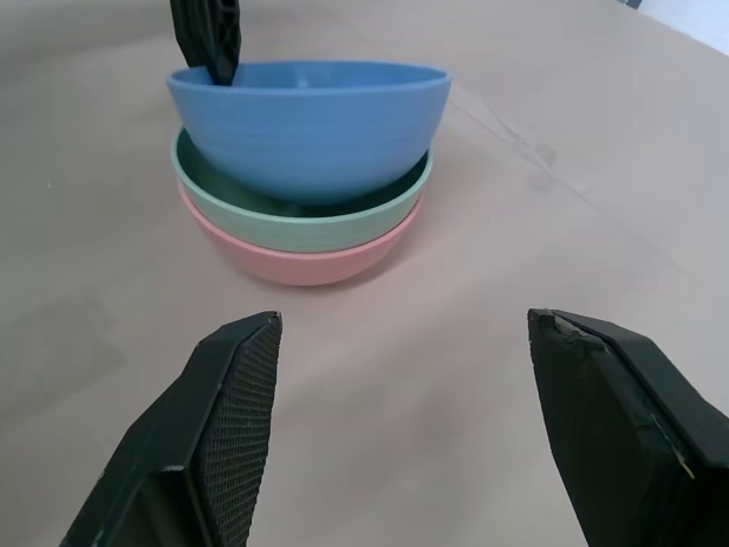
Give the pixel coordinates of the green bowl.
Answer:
(300, 214)

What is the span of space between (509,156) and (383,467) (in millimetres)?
283

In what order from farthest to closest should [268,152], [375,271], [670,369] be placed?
[375,271], [268,152], [670,369]

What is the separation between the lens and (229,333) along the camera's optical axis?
83 mm

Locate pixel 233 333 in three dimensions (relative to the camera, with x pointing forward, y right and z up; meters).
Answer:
(0.083, -0.023, -0.011)

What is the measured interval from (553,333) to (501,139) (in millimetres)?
353

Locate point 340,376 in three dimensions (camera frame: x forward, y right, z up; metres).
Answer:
(0.248, -0.013, -0.055)

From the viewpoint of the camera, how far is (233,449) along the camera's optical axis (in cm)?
6.9

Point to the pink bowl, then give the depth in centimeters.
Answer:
[300, 258], 22.5 centimeters

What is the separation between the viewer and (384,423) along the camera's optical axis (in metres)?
0.233

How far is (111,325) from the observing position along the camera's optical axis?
0.829 ft

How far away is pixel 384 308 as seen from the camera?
278 millimetres

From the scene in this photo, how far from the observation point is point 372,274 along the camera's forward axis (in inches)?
11.46

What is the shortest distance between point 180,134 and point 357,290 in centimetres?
13.2

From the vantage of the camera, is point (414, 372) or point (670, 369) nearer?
point (670, 369)

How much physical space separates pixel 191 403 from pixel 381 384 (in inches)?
7.50

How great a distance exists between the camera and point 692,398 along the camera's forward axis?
0.205ft

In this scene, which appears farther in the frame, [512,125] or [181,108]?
[512,125]

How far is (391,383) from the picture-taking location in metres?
0.248
